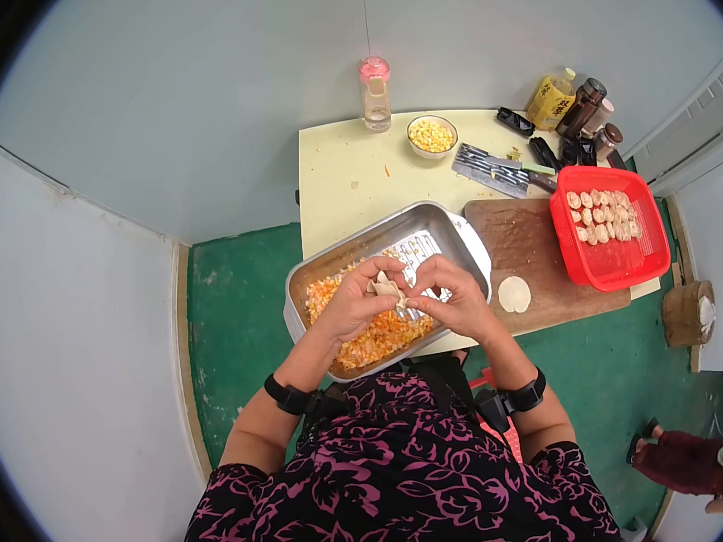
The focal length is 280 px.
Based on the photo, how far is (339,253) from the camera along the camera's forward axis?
53.9cm

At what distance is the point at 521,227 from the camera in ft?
1.725

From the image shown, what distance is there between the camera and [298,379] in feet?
1.065

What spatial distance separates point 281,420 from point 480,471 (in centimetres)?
24.3

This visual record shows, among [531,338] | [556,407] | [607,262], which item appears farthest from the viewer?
[531,338]

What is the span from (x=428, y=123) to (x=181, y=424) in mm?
1637

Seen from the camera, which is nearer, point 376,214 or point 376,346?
point 376,346

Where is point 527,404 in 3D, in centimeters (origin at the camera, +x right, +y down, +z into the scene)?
(21.0, 17.3, 28.0)

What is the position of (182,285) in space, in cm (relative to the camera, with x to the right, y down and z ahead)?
(-95.1, 7.1, 124.9)

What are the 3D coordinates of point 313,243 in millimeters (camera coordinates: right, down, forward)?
(-104, -60, 593)

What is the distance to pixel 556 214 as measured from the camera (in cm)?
48.9

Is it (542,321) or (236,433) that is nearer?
(236,433)

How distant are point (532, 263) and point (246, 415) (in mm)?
588

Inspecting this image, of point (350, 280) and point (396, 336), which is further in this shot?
point (396, 336)

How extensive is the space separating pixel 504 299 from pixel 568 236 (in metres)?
0.189

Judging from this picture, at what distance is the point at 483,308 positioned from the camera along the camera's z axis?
11.26 inches

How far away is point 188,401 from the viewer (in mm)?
1141

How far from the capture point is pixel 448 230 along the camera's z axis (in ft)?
1.732

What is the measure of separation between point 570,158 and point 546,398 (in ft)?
2.132

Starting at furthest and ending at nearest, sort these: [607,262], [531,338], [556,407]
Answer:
[531,338] → [607,262] → [556,407]

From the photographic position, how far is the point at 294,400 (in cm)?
31.8

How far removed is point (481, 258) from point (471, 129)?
14.82 inches

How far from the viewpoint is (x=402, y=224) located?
556 mm
